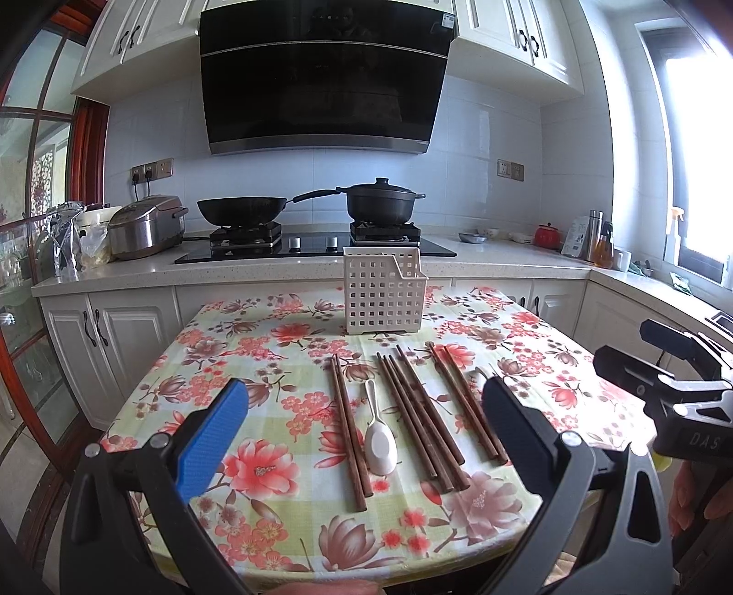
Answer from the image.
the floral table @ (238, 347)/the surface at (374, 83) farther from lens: the surface at (374, 83)
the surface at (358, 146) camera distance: 1.014 meters
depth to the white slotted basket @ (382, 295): 0.498 meters
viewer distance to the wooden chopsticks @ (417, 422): 0.302 meters
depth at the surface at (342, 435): 0.289 meters
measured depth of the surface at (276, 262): 0.648 meters
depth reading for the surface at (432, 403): 0.334 meters
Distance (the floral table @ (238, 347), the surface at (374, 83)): 0.981 meters
